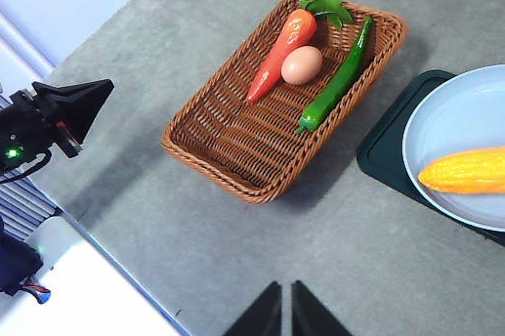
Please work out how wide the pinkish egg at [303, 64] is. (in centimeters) about 5.0 centimeters
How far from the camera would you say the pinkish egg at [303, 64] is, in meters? about 0.550 meters
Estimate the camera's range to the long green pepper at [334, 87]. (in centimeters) about 52.3 centimeters
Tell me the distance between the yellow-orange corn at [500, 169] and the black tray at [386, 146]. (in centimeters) about 13.2 centimeters
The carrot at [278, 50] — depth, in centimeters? about 56.6 centimeters
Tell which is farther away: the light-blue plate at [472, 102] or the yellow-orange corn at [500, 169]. the light-blue plate
